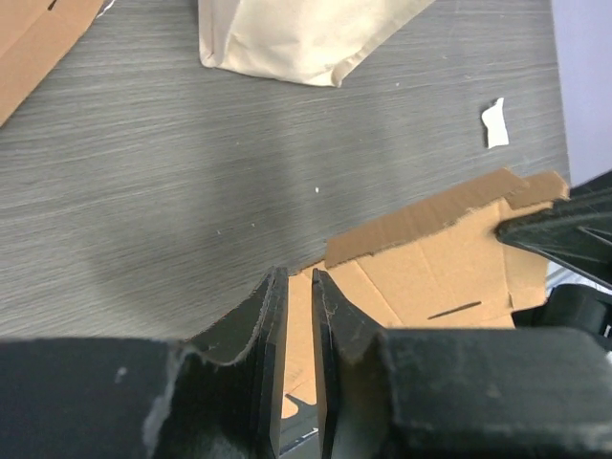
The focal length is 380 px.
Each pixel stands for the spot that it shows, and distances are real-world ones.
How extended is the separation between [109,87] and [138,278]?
157 millimetres

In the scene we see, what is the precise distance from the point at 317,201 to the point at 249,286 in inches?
4.48

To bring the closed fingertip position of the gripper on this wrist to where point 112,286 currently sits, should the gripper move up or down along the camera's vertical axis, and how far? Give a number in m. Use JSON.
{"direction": "down", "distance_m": 0.026}

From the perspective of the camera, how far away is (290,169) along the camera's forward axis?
0.380 meters

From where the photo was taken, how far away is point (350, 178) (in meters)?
0.418

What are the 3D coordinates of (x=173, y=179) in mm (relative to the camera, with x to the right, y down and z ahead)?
(-116, -45, 325)

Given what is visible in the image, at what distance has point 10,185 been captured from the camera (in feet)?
0.883

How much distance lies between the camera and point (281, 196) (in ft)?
1.237

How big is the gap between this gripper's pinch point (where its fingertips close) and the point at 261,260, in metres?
0.223

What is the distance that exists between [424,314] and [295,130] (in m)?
0.224

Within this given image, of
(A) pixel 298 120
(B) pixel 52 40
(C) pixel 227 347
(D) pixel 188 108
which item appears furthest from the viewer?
(A) pixel 298 120

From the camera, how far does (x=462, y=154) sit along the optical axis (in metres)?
0.508

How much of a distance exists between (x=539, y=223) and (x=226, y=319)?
0.165 meters

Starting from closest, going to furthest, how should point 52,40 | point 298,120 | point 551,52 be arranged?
point 52,40, point 298,120, point 551,52

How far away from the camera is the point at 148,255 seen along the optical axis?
0.317 m

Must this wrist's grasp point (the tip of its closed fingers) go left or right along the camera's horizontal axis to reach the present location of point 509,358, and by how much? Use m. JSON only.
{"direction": "right", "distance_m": 0.021}

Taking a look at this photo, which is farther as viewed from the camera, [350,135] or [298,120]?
[350,135]

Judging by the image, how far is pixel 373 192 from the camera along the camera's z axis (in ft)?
1.423

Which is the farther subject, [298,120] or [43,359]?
[298,120]

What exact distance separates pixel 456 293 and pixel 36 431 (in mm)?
242

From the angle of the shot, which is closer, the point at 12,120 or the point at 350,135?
the point at 12,120

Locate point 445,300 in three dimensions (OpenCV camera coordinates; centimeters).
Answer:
(9.1, 4.5, 24.5)

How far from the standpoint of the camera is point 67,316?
289mm

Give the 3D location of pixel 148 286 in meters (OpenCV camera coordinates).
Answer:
(-0.134, 0.047, 0.317)

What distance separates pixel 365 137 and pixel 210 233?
0.207 meters

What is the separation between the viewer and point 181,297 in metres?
0.331

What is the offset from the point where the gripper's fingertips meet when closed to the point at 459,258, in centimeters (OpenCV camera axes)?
(9.0, -0.3, 6.3)
